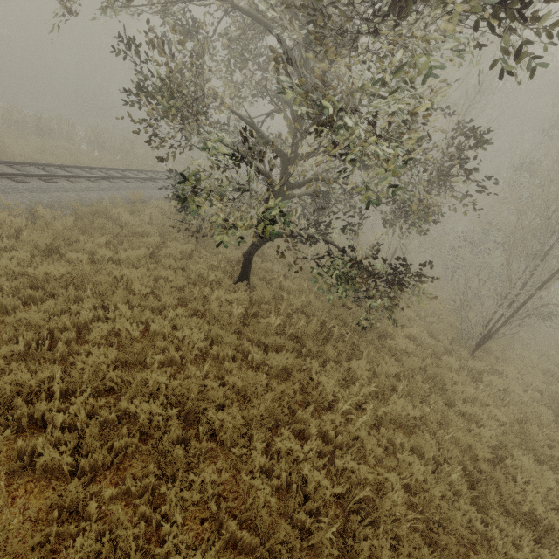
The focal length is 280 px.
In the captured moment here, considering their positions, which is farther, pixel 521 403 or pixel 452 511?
pixel 521 403

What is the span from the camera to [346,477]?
436 centimetres

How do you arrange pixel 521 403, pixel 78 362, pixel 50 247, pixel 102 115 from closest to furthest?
pixel 78 362 < pixel 50 247 < pixel 521 403 < pixel 102 115

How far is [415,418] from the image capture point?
20.9ft

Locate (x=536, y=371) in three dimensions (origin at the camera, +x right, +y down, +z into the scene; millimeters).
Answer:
(8844, 3168, 9609)

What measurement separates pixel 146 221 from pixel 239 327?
699cm

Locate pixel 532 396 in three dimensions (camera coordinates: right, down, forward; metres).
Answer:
(7.73, 3.56, 8.54)

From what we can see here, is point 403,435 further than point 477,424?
No

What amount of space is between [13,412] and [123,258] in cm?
478

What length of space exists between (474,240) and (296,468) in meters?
18.9

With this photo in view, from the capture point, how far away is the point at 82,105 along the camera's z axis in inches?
1358

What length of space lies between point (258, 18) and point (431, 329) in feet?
35.9

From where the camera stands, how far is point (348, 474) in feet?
14.1

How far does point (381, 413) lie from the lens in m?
5.41

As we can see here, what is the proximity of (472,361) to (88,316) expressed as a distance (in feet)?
35.0

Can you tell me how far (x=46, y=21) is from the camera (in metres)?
34.2

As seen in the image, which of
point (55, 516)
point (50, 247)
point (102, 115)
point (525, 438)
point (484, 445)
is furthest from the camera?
point (102, 115)

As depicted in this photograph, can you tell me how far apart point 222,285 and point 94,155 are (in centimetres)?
1930

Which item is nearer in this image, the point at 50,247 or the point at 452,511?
the point at 452,511

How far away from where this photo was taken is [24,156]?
1416 centimetres

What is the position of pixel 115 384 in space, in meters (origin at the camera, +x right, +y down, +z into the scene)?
(-2.81, 1.81, 4.80)

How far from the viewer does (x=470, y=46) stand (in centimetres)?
318
